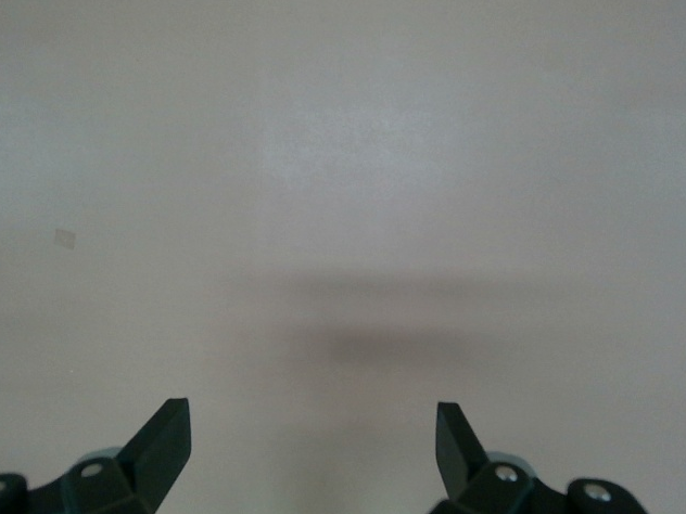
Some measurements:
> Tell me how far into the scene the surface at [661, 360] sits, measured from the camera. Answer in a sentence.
The distance from the camera to the surface at [661, 360] comes out to 53.5 centimetres.
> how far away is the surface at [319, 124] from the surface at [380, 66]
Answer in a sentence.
The real-world distance between the surface at [380, 66] and the surface at [319, 124] is approximately 10.2 centimetres.
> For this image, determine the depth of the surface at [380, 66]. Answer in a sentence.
The scene depth at the surface at [380, 66] is 51.4 centimetres.
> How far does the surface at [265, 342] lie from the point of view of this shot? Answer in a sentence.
Relative to the camera, the surface at [265, 342] sits at a depth of 57.7 centimetres.
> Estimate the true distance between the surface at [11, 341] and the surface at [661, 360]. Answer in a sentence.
The 3D distance between the surface at [11, 341] and the surface at [661, 360] comes to 89.9 centimetres.
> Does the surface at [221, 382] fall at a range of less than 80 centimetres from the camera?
Yes.
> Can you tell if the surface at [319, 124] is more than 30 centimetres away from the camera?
Yes.
